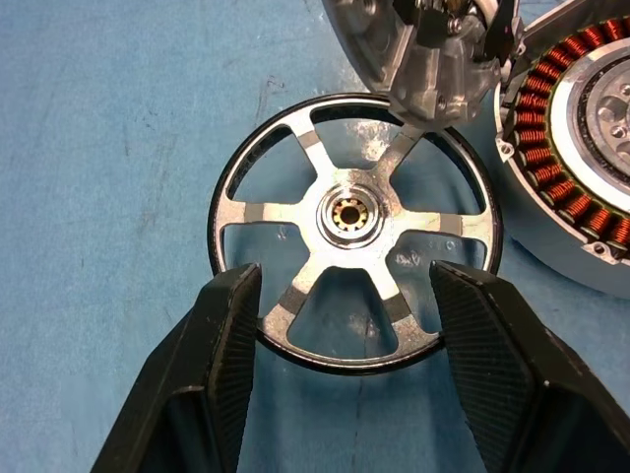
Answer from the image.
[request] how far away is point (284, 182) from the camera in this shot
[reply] About 5.7 in from the camera.
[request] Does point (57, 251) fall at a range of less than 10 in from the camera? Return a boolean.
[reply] True
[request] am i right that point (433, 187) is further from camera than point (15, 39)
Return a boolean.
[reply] False
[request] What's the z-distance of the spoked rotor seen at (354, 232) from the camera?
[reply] The depth is 4.5 in.
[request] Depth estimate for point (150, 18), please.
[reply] About 7.2 in from the camera.
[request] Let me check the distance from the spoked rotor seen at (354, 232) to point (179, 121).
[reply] Around 3.9 in, point to point.
